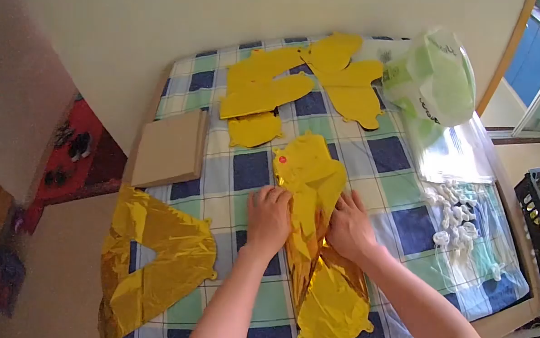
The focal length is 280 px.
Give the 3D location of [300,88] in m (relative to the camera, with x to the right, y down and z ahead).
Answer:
(0.075, -0.207, 0.697)

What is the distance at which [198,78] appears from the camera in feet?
2.630

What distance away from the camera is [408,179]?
515 millimetres

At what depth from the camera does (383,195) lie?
508 mm

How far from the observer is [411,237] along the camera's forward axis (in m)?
0.450

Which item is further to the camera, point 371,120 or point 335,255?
point 371,120

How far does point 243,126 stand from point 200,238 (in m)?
0.278

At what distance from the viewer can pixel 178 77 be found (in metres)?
0.810

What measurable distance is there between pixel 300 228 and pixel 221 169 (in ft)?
0.696

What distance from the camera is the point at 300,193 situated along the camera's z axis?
534mm

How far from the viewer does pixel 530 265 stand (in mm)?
369

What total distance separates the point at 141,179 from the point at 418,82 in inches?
25.57

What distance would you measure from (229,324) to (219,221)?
226 millimetres

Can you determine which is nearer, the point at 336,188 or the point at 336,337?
the point at 336,337

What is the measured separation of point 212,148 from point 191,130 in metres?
0.074

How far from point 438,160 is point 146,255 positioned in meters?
0.642

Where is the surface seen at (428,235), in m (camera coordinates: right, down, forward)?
(0.291, 0.118, 0.444)

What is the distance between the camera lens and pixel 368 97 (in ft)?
2.148

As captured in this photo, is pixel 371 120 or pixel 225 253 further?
pixel 371 120

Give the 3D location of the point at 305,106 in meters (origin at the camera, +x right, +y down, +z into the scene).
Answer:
(0.084, -0.153, 0.661)

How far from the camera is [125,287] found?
1.544ft
